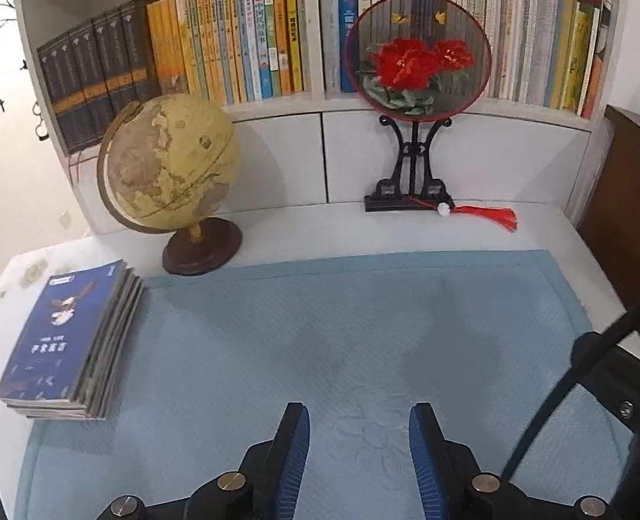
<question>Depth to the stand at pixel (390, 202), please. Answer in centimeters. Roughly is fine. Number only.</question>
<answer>61</answer>
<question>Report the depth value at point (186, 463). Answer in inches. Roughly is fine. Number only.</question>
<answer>12</answer>
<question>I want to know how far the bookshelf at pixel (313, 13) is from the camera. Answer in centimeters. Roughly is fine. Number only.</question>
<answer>43</answer>
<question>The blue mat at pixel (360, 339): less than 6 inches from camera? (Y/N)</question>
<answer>N</answer>
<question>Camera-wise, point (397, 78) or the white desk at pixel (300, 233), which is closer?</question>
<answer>point (397, 78)</answer>
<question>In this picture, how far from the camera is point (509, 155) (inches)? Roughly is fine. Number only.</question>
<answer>22</answer>
